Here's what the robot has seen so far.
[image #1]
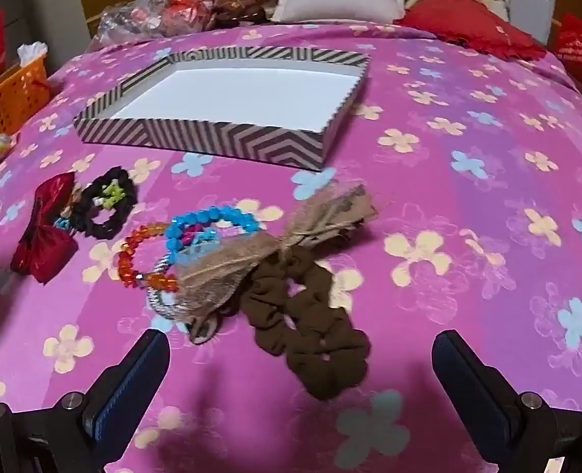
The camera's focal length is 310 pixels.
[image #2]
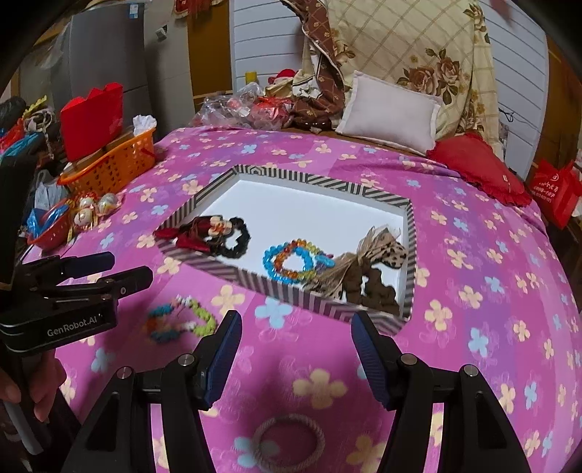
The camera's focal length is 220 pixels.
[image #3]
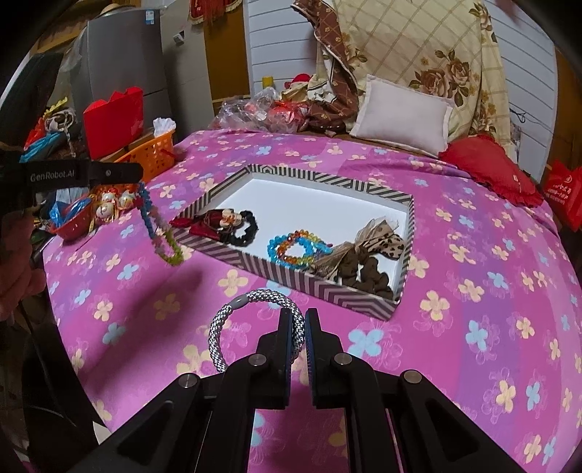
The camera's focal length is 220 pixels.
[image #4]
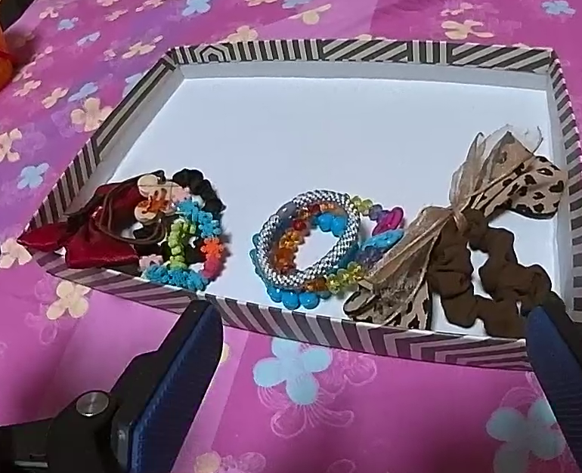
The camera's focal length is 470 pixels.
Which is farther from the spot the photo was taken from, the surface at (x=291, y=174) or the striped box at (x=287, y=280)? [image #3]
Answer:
the surface at (x=291, y=174)
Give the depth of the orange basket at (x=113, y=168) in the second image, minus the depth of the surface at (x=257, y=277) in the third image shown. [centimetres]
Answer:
13.7 cm
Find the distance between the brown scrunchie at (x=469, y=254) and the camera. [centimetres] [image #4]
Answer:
roughly 21.2 cm
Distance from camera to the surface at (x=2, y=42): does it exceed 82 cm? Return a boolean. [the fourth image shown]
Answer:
false
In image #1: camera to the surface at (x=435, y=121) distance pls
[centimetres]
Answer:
roughly 30.1 cm
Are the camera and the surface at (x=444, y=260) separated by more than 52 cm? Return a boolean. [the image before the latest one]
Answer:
false
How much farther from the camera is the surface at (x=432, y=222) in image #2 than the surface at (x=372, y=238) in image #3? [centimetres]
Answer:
7.8 cm
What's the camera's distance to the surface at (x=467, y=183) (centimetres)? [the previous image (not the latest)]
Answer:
roughly 45.6 cm
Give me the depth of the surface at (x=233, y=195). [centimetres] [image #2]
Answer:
roughly 38.6 cm
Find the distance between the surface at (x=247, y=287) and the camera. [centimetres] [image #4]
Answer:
roughly 25.7 cm
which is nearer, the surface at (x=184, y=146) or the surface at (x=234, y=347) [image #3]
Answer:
the surface at (x=234, y=347)
